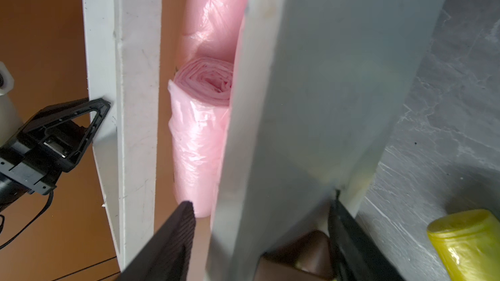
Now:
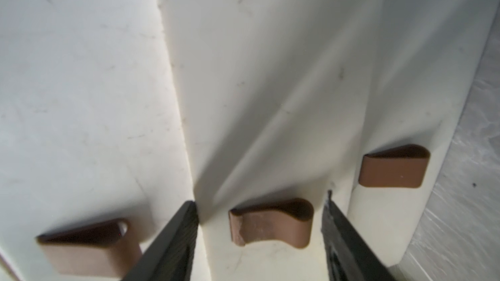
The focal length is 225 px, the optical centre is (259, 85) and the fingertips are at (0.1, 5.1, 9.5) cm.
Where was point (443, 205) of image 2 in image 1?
[393, 159]
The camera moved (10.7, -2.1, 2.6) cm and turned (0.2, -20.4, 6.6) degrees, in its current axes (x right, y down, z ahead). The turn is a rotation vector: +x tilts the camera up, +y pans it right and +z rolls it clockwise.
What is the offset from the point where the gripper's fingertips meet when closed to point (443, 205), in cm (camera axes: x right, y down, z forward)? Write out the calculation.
Match in image 1: (393, 159)
Lens distortion: small
With the camera's turn undone = (393, 159) rotated by (-0.2, 20.4, -6.6) degrees = (551, 161)
Shift in x = 551 - 443 = 108 px
Pixels from centre = 551 - 259 = 292 px
Depth = (focal length × move right - pixels from centre × move ahead) / shift = (225 × 10.7 - 292 × 2.6) / 108 = (2407.5 - 759.2) / 108 = 1648.3 / 108 = 15.3 cm
Right of the camera ≈ 12.5 cm
Down from the camera ≈ 7.6 cm
Offset = (right, down, depth) - fingertips = (12.5, 7.6, 15.3) - (0.1, 5.1, 9.5) = (12.4, 2.5, 5.8) cm
Would closing now pinch that exact spot? no
